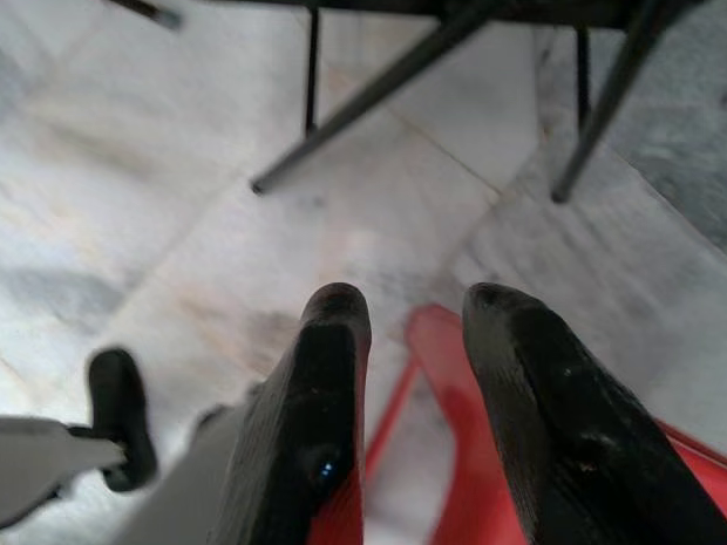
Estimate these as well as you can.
how far is it the floor at (130, 191) to point (38, 80)
Answer in mm. Number only.
221
What's the depth to the floor at (130, 191) in mm? Number only.
666
From where this photo was taken, how far away is point (334, 346) in mm? Number only.
69
is point (353, 35) further away than 1000 mm from cam
Yes or no?
no
Which has more distance from the camera: point (473, 321) or point (38, 80)?
point (38, 80)
Based on this photo, what's the distance between point (136, 39) and point (473, 321) in mm? Number only.
771
